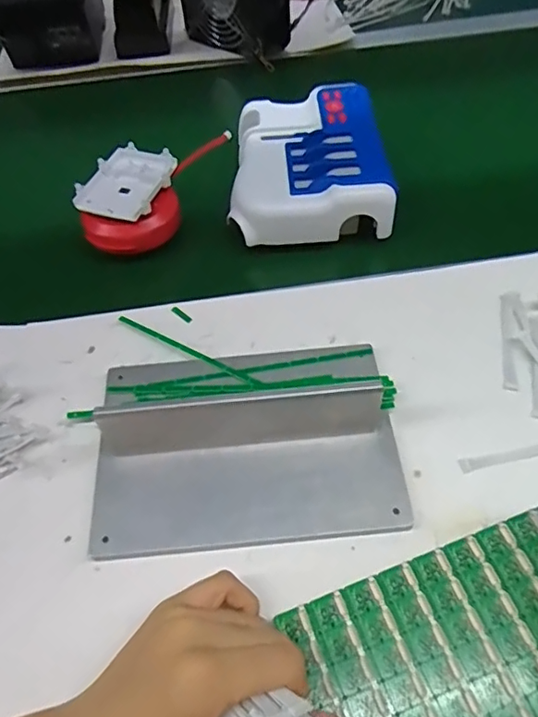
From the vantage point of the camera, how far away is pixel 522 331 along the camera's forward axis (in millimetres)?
422

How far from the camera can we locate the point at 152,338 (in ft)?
1.41

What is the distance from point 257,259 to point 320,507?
0.25m

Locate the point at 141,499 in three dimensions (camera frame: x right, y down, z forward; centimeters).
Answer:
(-8.0, 8.9, 34.5)

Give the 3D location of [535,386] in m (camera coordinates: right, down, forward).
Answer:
(0.195, 0.021, 0.399)

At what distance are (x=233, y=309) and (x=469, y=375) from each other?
0.621 ft

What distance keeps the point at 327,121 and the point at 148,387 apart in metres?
0.31

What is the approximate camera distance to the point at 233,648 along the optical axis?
0.24 metres

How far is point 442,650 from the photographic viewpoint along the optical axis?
0.948 ft

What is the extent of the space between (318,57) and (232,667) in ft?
2.39

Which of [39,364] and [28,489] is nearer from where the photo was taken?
[28,489]

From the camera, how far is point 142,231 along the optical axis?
1.533 ft

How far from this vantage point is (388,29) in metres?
0.75

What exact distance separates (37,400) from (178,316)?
125mm

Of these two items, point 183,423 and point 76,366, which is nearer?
point 183,423

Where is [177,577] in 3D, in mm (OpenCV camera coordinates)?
(-55, 131, 324)

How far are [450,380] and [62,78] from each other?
59.6 centimetres

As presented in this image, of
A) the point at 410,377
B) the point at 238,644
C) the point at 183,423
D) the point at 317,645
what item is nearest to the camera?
the point at 238,644

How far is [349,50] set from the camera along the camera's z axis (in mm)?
727

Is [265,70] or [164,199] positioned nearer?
[164,199]

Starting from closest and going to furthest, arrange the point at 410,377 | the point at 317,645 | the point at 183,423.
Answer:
the point at 317,645 < the point at 183,423 < the point at 410,377

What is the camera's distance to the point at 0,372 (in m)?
0.40

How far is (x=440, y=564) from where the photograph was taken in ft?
1.03
